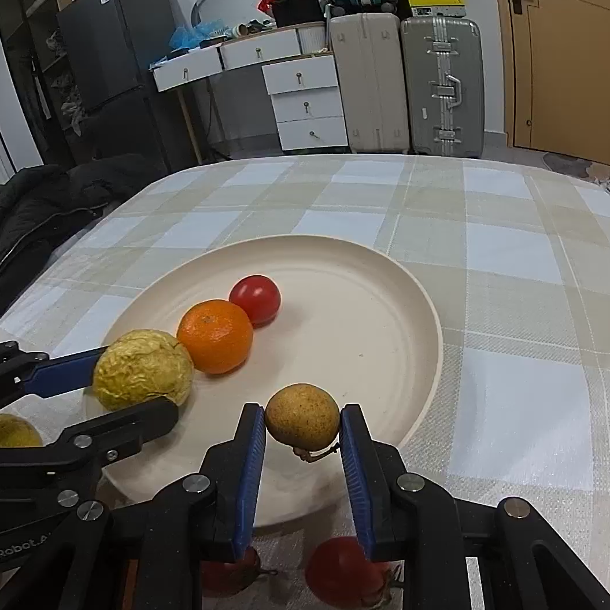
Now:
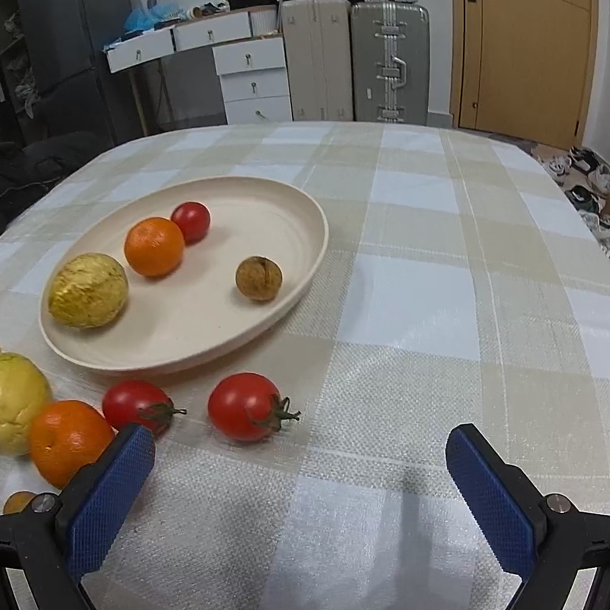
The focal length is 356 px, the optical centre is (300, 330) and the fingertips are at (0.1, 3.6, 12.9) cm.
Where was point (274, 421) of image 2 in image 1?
[387, 593]
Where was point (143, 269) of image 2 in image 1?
[205, 366]
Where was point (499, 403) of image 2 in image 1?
[606, 536]
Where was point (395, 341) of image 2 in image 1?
[508, 472]
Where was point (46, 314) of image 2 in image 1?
[95, 400]
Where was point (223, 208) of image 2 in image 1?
[298, 275]
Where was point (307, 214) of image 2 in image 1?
[405, 293]
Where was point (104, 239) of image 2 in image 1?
[158, 308]
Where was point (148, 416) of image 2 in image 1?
[235, 579]
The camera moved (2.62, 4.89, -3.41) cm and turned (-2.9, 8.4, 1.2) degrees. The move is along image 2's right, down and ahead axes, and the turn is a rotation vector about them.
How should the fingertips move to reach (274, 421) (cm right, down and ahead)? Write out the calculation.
Same point in image 1: (387, 593)
Lens distortion: too large to triangulate
Depth ≈ 13.3 cm
Right of the camera = (x - centre x) * depth / focal length = (274 - 300) * 13.3 / 356 = -1.0 cm
Down from the camera = (y - centre y) * depth / focal length = (421 - 330) * 13.3 / 356 = 3.4 cm
Offset = (right, down, depth) - fingertips = (-1.0, 3.4, 13.3) - (0.1, 3.6, 12.9) = (-1.1, -0.2, 0.4) cm
Is that point where the fingertips would close? yes
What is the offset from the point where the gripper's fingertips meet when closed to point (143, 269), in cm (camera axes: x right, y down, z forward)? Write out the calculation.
Same point in image 1: (205, 366)
Lens distortion: large, but it mostly cancels out here
Without the rotation = (205, 366) rotated by (2.9, -8.4, -1.2) degrees = (148, 352)
Disparity in y = 352 - 269 = 83 px
Pixels from centre = 352 - 330 = 22 px
Depth = (focal length * move down - pixels from centre * move ahead) / disparity = (356 * 4.89 - 22 * (-3.41)) / 83 = (1740.84 - (-75.02)) / 83 = 1815.86 / 83 = 21.9 cm
Right of the camera ≈ -10.5 cm
Down from the camera ≈ -4.1 cm
Offset = (right, down, depth) - fingertips = (-10.5, -4.1, 21.9) - (0.1, 3.6, 12.9) = (-10.6, -7.7, 9.0) cm
Is that point where the fingertips would close? no
